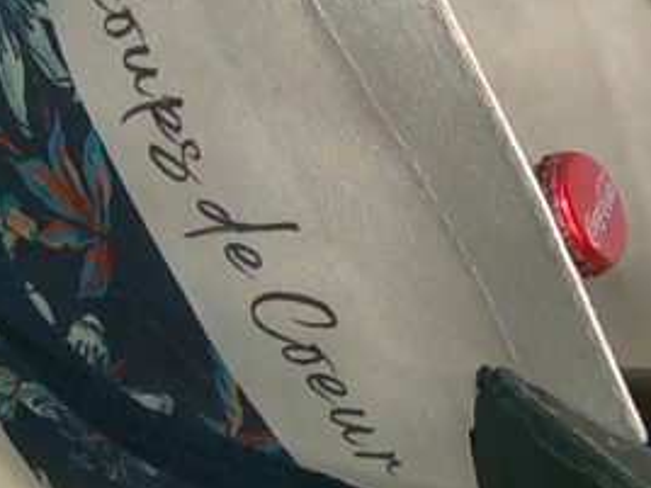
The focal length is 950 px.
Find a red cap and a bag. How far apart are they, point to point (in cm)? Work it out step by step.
Red cap: pixel (579, 190), depth ≈ 20.0 cm
Bag: pixel (190, 30), depth ≈ 19.7 cm
Offset in the image plane ≈ 8.8 cm
Depth offset = 20.0 − 19.7 = 0.3 cm
Distance = √(offset in the image plane² + depth offset²) = √(8.8² + 0.3²) = 8.8 cm
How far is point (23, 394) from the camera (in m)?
0.32
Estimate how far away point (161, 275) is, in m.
0.24
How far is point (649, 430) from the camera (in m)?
0.25
